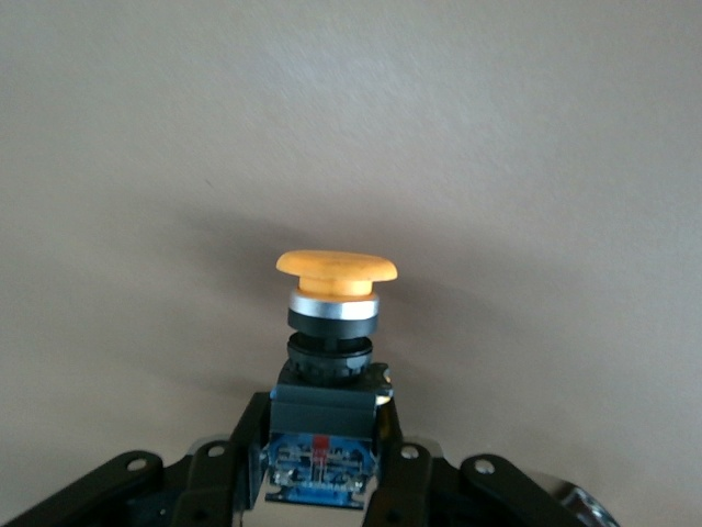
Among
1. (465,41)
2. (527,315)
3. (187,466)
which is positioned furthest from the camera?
(527,315)

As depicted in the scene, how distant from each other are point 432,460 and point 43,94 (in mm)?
198

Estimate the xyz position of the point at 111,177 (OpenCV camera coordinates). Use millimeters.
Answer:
(-100, -36, 174)

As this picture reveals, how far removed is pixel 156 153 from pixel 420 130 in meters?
0.106

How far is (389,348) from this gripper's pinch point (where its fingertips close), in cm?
4.1

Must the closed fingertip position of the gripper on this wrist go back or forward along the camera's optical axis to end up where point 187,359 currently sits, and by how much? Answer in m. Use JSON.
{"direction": "forward", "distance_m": 0.026}

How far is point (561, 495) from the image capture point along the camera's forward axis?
0.633ft

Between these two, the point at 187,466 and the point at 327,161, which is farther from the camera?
the point at 327,161

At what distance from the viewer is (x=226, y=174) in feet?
0.562

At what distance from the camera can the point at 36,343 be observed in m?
0.192

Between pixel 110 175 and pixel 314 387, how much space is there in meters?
0.123

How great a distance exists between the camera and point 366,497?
142mm

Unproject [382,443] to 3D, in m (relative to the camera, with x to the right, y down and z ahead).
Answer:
(0.008, 0.052, 0.125)

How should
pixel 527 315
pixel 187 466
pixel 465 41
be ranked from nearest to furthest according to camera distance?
pixel 187 466 < pixel 465 41 < pixel 527 315

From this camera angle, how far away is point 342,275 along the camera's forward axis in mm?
126

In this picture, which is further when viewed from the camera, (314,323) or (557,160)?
(557,160)

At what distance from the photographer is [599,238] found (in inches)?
6.65

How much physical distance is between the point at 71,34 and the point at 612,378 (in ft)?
0.856

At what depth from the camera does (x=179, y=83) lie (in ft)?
0.540

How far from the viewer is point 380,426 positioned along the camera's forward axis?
0.436ft

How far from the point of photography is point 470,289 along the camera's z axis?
17.6cm

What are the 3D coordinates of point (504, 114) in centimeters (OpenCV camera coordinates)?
(5.7, -5.7, 16.1)

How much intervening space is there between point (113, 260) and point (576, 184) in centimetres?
19.4

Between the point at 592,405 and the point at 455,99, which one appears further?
the point at 592,405

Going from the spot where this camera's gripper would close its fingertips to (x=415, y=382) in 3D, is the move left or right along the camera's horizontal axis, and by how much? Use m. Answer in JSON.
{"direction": "right", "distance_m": 0.038}

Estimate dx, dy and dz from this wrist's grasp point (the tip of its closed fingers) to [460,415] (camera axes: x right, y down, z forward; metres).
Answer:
(0.058, 0.007, 0.025)

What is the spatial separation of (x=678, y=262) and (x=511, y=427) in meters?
0.097
